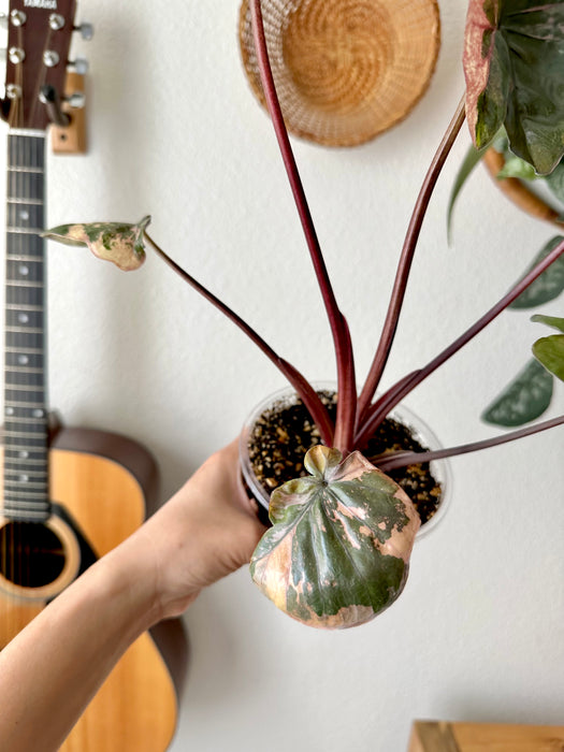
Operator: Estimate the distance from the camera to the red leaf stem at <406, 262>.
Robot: approximately 479 mm
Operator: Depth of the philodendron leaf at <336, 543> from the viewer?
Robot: approximately 390 mm
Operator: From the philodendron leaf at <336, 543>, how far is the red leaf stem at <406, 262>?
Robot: approximately 177 mm
